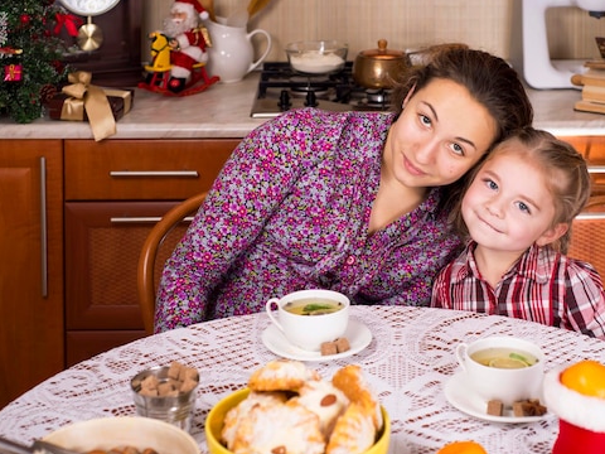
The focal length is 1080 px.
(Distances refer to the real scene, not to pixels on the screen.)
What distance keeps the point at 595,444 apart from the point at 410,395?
12.7 inches

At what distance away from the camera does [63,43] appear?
2.81 meters

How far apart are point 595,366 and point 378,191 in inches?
36.1

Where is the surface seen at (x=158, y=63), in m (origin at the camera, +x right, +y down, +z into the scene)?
(-0.38, -0.43, 2.89)

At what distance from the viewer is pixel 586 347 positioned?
152 cm

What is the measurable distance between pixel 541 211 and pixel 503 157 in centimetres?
12

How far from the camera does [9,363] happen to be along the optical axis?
9.01 feet

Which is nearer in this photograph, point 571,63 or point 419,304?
point 419,304

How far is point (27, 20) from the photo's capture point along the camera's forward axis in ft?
8.46

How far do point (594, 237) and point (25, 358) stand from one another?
4.80 ft

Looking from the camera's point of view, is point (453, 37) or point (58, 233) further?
point (453, 37)

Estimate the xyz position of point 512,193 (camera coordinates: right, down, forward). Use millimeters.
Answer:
(360, -57, 1848)

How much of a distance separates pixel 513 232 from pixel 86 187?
1.20m

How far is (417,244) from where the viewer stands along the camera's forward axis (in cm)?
200

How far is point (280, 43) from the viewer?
3.23 meters

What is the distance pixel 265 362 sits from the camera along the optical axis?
4.79 feet

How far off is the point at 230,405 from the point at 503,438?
336 mm

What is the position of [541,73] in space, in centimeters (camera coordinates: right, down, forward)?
(66, -42, 295)

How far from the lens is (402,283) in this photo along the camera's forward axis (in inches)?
78.8

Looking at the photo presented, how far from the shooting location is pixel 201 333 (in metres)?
1.58

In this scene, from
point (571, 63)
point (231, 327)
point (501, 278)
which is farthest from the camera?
point (571, 63)

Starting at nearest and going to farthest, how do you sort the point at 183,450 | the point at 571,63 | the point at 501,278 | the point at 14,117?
the point at 183,450 → the point at 501,278 → the point at 14,117 → the point at 571,63
